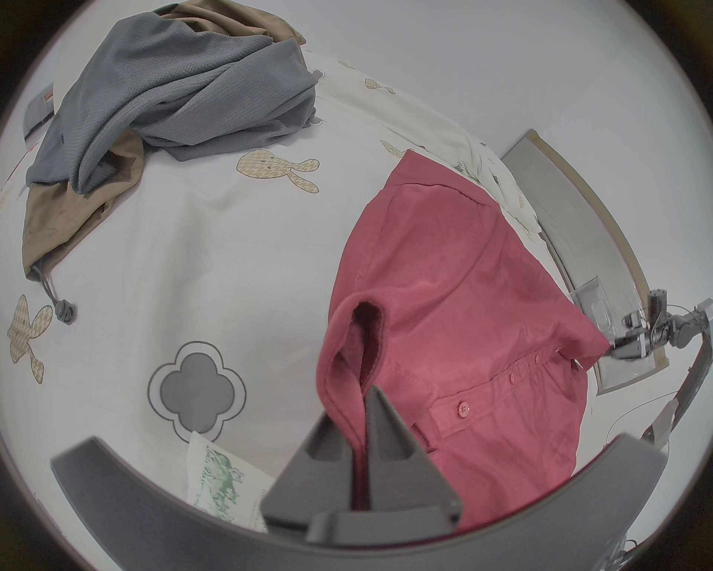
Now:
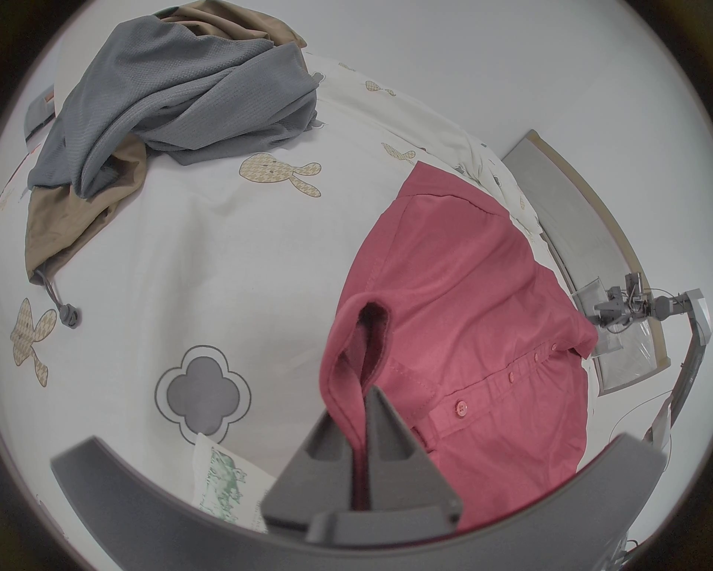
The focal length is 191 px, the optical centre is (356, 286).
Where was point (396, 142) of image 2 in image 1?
[395, 139]
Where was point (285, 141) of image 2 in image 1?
[283, 138]
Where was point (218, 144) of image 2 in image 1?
[216, 139]
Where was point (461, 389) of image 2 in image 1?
[460, 386]
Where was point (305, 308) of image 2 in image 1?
[302, 304]
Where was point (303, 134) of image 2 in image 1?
[301, 130]
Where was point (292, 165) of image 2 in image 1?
[290, 161]
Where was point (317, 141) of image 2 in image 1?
[315, 137]
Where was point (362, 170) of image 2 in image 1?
[361, 166]
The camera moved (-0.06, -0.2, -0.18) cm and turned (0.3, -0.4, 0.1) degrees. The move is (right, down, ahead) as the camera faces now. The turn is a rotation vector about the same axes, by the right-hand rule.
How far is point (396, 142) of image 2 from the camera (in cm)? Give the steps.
Same point in image 1: (395, 139)
Lens distortion: too large to triangulate
Depth by eye ≈ 34.8 cm
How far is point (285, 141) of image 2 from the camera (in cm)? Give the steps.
Same point in image 1: (283, 138)
Lens distortion: too large to triangulate
Depth by eye ≈ 17.6 cm
